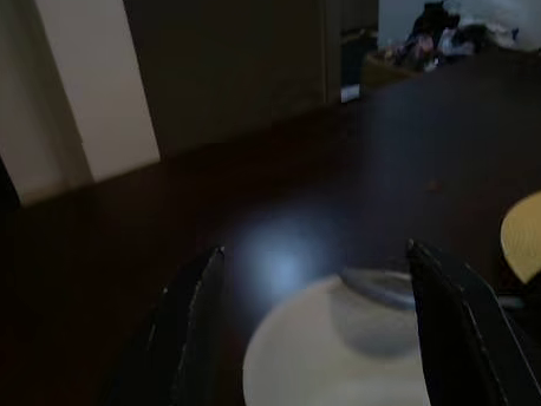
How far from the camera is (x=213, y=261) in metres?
0.100

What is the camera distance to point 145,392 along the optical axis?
0.068 meters

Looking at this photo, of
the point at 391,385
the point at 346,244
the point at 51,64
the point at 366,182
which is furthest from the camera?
the point at 51,64

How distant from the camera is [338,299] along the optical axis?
1.061 ft

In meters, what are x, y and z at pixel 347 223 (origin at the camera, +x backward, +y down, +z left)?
(-0.461, 0.020, -0.074)

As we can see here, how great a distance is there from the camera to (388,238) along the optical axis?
0.434 metres

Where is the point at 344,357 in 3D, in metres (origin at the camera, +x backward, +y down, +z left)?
(-0.309, 0.098, -0.047)

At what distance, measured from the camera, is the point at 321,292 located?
32.4 centimetres

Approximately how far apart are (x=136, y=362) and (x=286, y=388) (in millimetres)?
224

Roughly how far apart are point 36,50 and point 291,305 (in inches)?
26.79

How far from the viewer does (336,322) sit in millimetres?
318

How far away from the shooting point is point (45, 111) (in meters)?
0.856

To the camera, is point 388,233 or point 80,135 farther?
point 80,135

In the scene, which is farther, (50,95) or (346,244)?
(50,95)

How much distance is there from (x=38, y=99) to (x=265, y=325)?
72.5cm

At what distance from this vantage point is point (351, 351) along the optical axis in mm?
311

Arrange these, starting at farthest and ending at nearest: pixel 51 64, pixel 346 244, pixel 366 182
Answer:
1. pixel 51 64
2. pixel 366 182
3. pixel 346 244

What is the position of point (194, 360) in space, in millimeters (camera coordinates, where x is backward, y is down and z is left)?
(-79, 26, 12)

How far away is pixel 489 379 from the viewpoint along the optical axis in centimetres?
6.9

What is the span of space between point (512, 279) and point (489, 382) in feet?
1.111

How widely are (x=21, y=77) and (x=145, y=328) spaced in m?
0.894

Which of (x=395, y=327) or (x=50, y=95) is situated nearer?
(x=395, y=327)

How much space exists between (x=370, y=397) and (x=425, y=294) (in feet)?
0.721
